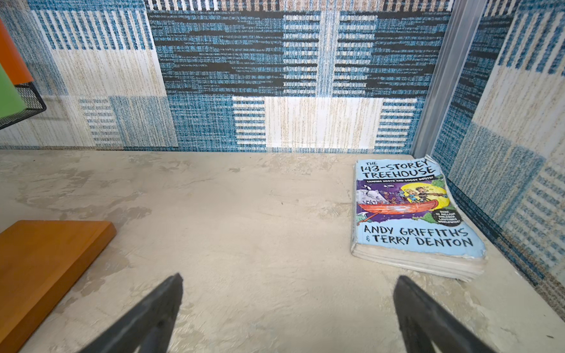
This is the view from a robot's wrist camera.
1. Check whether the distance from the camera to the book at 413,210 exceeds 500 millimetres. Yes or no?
no
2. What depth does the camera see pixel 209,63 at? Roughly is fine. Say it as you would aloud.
four hundred thirty-two millimetres
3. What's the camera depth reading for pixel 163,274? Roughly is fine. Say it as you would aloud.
two hundred forty-seven millimetres
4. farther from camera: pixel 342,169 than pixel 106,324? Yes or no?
yes
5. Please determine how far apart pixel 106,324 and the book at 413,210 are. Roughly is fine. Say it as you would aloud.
three hundred fifty-four millimetres
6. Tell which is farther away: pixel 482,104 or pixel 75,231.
pixel 482,104
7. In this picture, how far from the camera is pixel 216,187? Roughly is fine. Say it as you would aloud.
three hundred seventy-three millimetres
